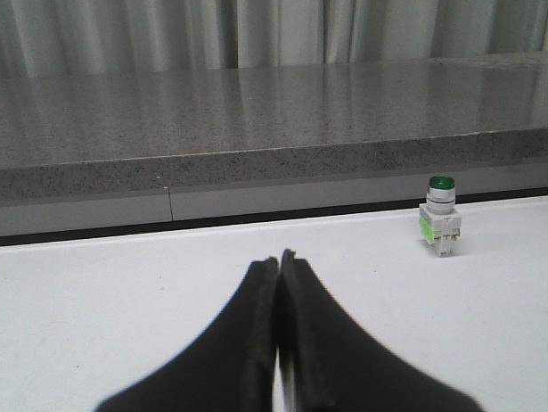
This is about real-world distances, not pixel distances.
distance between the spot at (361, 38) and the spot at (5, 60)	86.2 centimeters
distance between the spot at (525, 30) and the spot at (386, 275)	104.3 centimeters
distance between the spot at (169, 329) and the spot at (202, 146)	22.1 centimeters
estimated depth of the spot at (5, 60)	103.9 centimeters
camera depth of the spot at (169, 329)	38.2 centimeters
